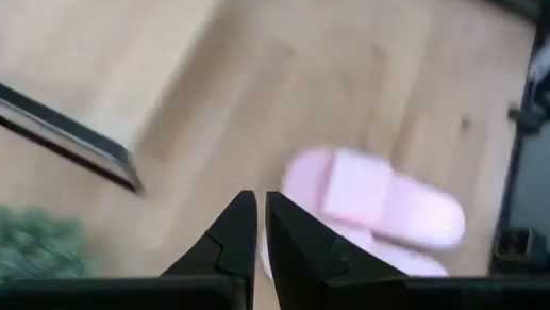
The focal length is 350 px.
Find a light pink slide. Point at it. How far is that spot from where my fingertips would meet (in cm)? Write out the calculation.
Where the fingertips would meet: at (264, 209), depth ~ 11.0 cm
Light pink slide: at (365, 199), depth ~ 41.9 cm
Ahead = object depth - fingertip depth = 41.9 - 11.0 = 30.9 cm
Right of the fingertips ~ 15.2 cm
Down from the fingertips ~ 4.3 cm
Straight-line distance = sqrt(ahead**2 + right**2 + down**2) = sqrt(30.9**2 + 15.2**2 + 4.3**2) = 34.7 cm
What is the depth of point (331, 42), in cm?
54.4
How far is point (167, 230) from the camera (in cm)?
42.6
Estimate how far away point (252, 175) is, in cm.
46.3
